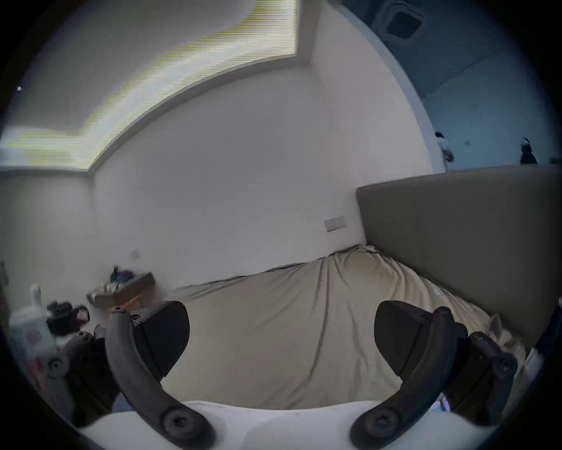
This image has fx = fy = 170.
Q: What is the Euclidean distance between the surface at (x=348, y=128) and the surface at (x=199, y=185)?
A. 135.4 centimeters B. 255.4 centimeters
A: A
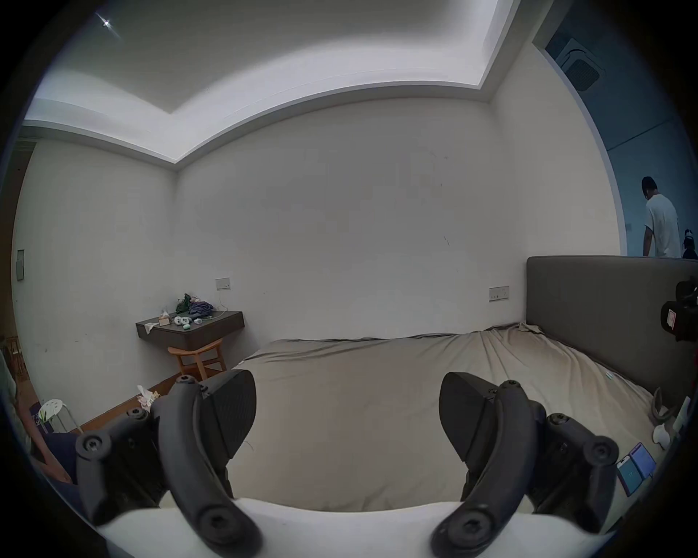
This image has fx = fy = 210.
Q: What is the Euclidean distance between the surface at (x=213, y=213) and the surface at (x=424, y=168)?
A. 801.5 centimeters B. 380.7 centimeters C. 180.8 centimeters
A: C
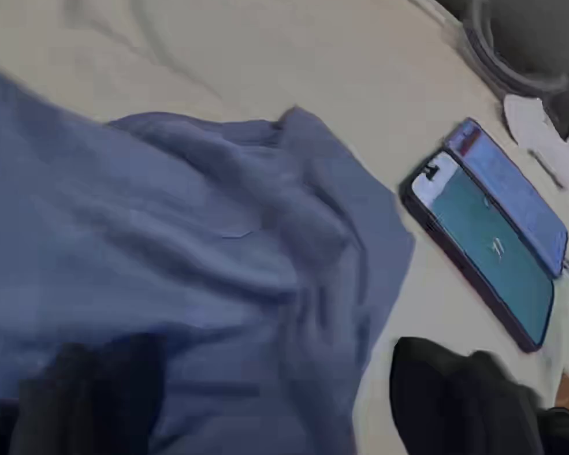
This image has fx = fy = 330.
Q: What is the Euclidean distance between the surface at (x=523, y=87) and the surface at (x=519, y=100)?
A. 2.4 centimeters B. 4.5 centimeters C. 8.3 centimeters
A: B
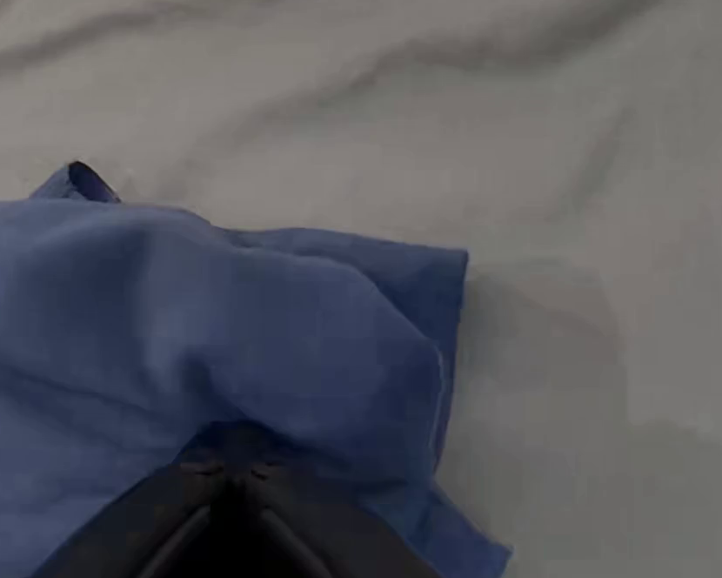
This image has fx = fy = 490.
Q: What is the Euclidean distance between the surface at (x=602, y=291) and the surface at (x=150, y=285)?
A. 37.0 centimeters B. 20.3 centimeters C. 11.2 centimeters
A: C
